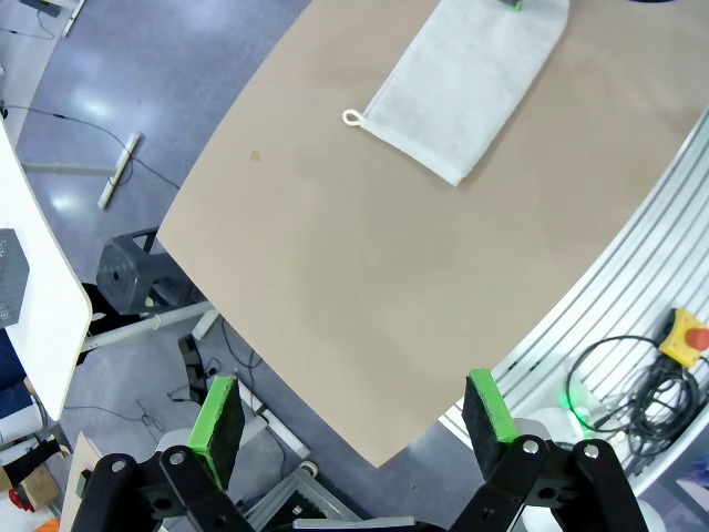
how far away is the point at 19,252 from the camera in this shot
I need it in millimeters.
Around 946 mm
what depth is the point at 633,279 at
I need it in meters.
Around 0.580 m
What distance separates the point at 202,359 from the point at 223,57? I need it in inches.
Around 58.1 in
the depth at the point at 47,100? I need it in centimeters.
Around 221.0 cm
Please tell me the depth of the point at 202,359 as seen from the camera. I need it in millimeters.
Around 1882 mm
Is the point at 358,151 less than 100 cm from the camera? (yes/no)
Yes
